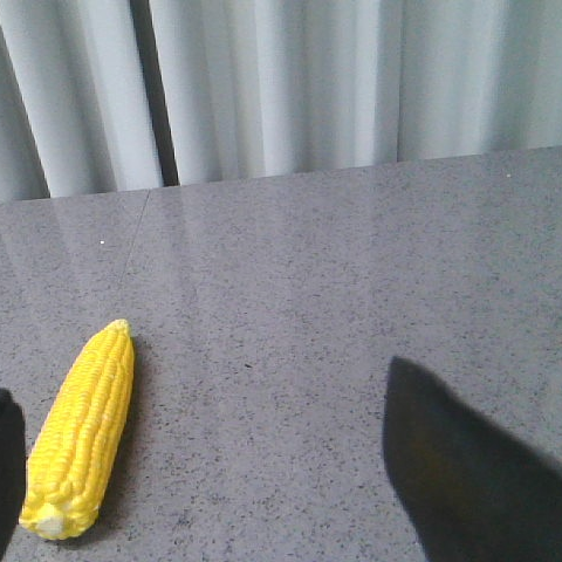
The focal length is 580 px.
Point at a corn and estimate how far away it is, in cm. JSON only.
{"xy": [72, 459], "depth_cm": 32.2}
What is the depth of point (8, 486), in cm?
10.6
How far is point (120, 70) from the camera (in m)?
0.691
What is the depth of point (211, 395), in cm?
41.7
